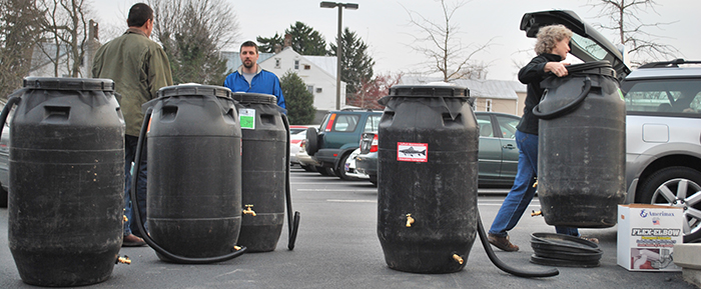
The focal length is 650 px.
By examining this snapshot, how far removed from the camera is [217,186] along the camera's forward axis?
4500mm

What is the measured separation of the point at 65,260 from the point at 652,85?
17.7ft

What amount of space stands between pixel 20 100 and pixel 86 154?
1.75 ft

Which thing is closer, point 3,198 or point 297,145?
point 3,198

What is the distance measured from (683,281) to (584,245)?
0.74 meters

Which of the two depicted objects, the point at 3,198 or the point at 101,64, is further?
the point at 3,198

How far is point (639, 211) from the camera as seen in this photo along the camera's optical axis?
4.72 meters

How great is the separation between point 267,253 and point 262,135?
3.18ft

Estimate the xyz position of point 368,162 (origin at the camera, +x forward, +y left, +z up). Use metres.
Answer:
(12.13, -0.33, -0.34)

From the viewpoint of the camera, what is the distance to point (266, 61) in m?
77.2

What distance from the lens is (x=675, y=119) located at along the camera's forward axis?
598 centimetres

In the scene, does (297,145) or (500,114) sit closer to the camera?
(500,114)

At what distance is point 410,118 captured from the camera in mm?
4324

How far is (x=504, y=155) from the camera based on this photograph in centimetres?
1167

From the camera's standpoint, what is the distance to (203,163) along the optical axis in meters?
4.44

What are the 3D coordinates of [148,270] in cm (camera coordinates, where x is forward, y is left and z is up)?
(443, 138, -87)

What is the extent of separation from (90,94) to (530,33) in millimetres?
3942

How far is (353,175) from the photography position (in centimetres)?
1362

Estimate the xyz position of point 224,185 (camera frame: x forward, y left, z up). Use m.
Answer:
(4.53, 0.88, -0.29)

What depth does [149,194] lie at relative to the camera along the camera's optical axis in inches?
180

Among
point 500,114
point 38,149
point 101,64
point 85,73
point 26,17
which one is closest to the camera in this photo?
point 38,149

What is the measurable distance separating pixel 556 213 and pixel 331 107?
240ft

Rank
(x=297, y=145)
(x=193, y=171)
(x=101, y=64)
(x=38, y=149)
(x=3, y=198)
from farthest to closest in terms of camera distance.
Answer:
(x=297, y=145) > (x=3, y=198) > (x=101, y=64) > (x=193, y=171) > (x=38, y=149)
